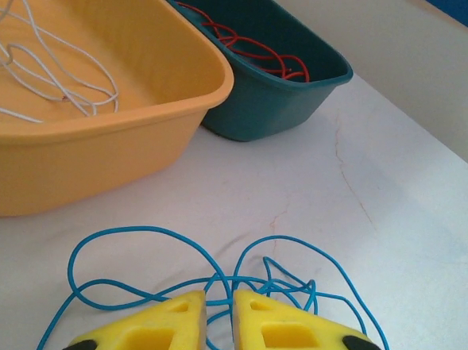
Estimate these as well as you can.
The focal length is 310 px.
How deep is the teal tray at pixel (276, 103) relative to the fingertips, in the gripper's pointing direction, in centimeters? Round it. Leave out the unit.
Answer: 15
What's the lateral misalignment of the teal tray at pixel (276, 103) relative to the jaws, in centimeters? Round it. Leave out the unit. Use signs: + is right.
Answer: 4
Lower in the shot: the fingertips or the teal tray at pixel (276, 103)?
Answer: the fingertips
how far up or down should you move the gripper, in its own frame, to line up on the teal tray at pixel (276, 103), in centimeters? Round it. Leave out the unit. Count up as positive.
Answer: 3
